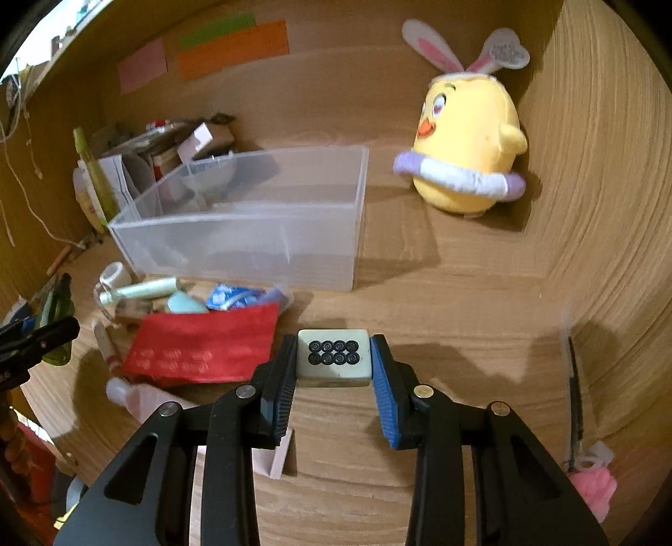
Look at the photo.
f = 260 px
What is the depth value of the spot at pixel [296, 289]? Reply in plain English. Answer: That's 22.1 centimetres.
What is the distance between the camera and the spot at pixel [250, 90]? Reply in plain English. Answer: About 32.6 centimetres.
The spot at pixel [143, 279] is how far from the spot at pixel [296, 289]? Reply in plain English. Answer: Around 19.5 centimetres.
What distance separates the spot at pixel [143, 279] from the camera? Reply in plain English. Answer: The spot at pixel [143, 279] sits about 24.8 centimetres away.
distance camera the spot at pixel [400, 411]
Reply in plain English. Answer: I'd say 6.8 centimetres.
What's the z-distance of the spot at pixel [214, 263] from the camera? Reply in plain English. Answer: It's roughly 21.6 centimetres from the lens.
